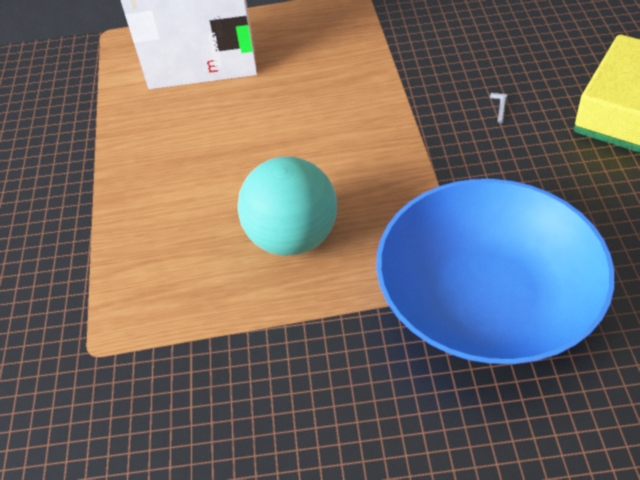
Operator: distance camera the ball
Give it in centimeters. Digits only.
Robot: 49.8
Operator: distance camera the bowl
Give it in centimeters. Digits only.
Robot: 52.1
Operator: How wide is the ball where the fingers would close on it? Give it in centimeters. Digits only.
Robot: 6.6
